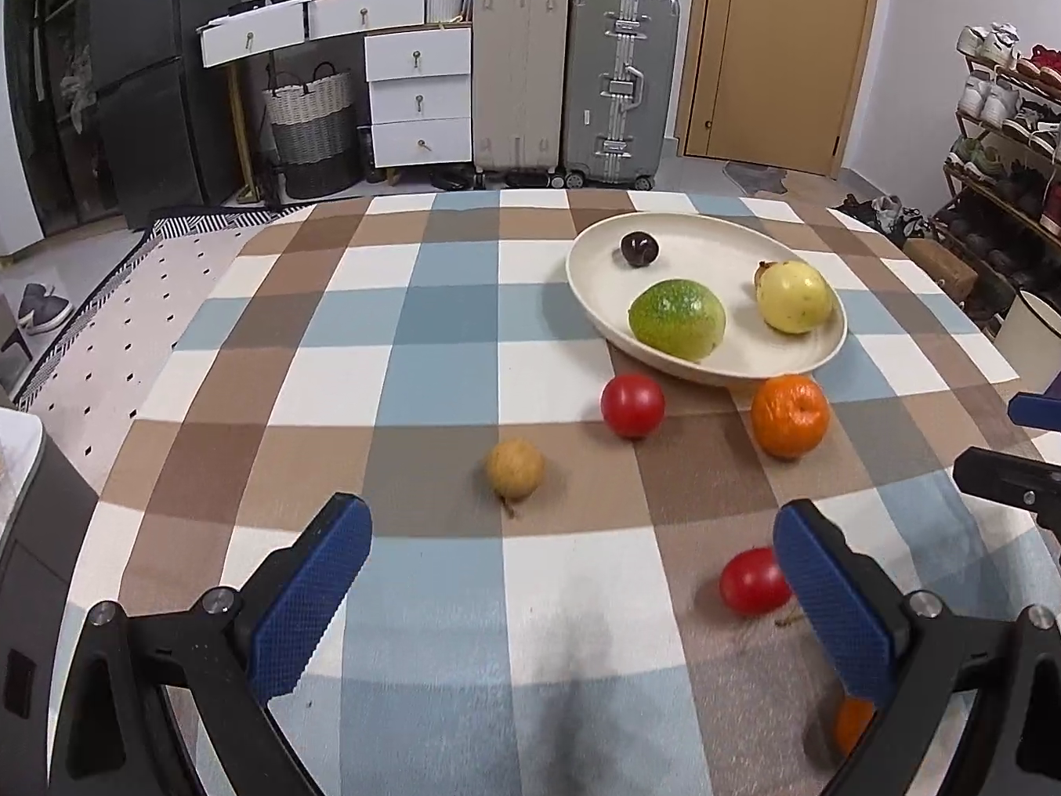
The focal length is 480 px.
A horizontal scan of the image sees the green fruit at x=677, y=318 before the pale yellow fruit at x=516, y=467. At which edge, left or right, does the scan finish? Left
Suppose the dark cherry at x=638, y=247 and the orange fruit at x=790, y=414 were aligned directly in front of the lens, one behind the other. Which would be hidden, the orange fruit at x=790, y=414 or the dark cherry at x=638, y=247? The dark cherry
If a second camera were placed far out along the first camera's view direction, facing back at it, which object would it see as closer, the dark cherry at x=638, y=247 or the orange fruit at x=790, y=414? The dark cherry
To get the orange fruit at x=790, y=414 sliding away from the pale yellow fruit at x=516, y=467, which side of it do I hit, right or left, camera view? Left
